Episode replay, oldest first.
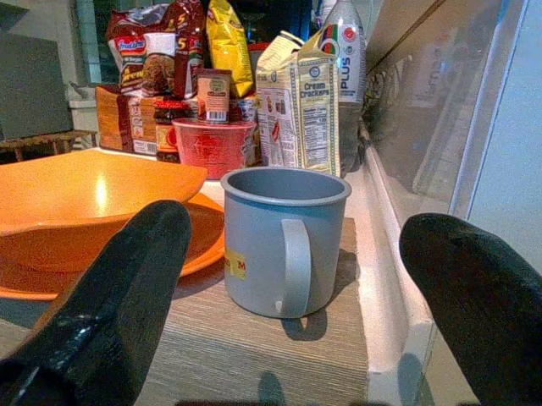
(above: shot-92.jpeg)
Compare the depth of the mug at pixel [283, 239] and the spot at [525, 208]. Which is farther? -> The mug at pixel [283, 239]
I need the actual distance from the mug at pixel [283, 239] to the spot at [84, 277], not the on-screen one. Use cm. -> Around 12.3 centimetres
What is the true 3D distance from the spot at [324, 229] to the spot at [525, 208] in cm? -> Around 9.1 centimetres
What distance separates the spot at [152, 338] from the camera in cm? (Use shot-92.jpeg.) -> Around 7.3 centimetres
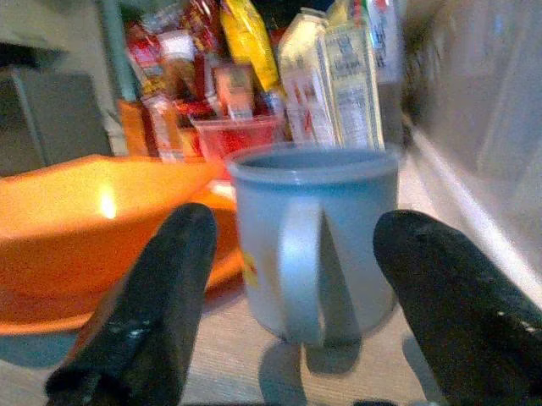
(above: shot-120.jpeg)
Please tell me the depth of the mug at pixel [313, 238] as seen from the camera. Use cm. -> Around 11.2 centimetres
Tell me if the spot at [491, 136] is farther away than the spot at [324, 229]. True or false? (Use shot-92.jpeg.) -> False
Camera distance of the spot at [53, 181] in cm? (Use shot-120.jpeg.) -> Around 28.1 centimetres
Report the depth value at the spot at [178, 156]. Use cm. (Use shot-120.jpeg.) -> Around 59.0 centimetres
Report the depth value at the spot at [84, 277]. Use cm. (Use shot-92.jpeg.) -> Around 6.4 centimetres
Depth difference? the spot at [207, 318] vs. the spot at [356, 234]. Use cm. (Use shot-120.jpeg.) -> Around 3.8 centimetres
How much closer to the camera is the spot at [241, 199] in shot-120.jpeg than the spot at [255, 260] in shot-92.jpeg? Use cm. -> 3.9 centimetres
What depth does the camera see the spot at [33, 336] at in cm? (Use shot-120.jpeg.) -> Around 16.7 centimetres
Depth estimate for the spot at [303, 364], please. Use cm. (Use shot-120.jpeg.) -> Around 13.5 centimetres
